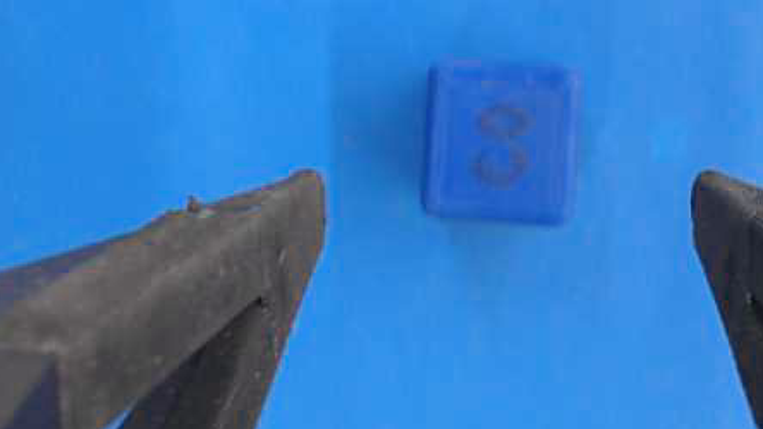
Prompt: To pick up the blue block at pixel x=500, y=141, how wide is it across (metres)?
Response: around 0.037 metres

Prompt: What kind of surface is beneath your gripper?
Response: It is a plain, bright blue surface.

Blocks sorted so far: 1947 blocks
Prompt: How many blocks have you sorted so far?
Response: I have sorted 1947 blocks so far.

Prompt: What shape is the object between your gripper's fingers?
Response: A cube with slightly rounded edges.

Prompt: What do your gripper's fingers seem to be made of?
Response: They seem to be made of a dark plastic or rubbery material.

